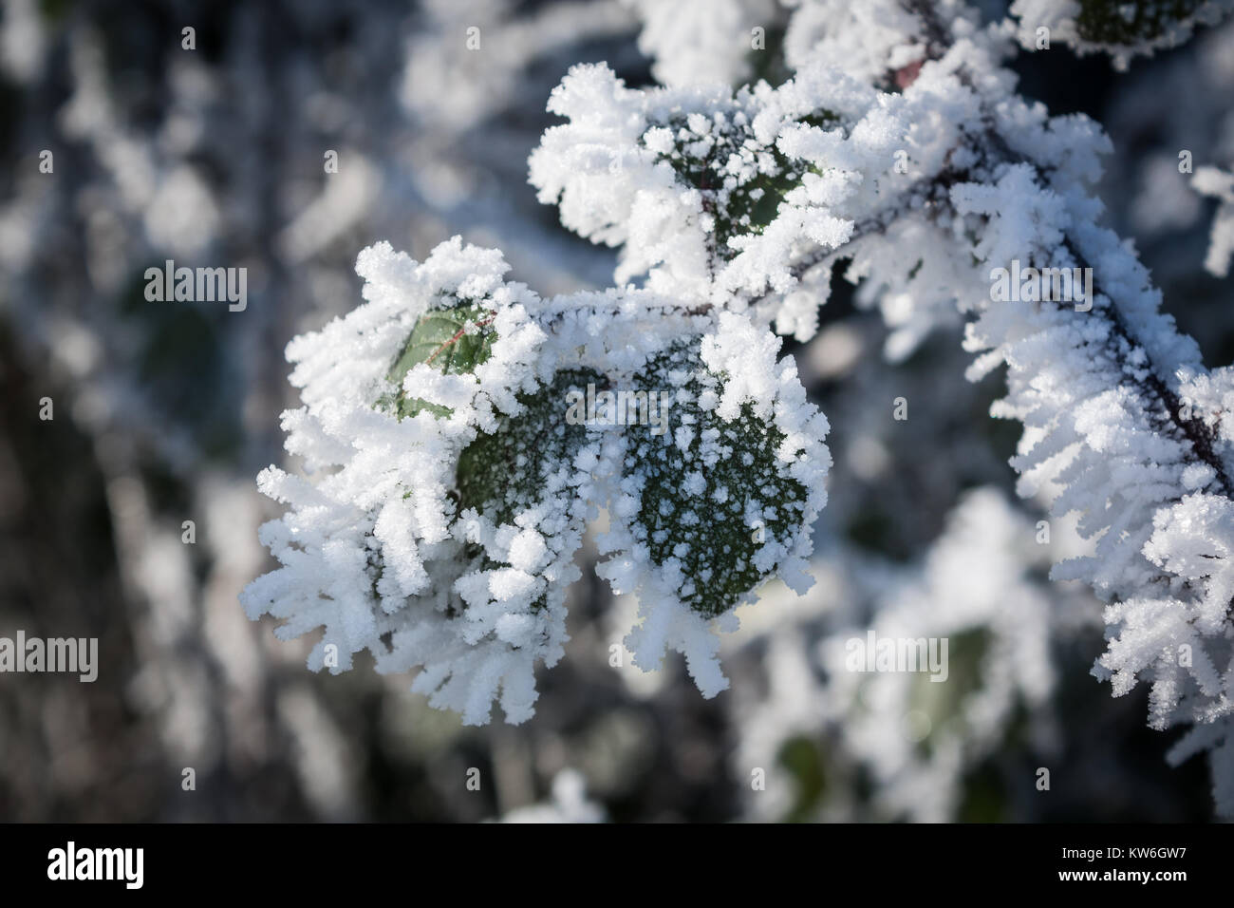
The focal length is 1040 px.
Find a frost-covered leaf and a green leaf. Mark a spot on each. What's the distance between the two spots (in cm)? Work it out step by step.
Frost-covered leaf: at (440, 351), depth ~ 15.8 cm
Green leaf: at (720, 480), depth ~ 15.4 cm
Difference in the image plane ~ 4.6 cm
Depth difference = 15.8 - 15.4 = 0.4 cm
Total distance = sqrt(difference in the image plane**2 + depth difference**2) = sqrt(4.6**2 + 0.4**2) = 4.6 cm
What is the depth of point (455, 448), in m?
0.155
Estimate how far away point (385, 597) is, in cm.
15.4
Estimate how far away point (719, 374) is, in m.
0.159
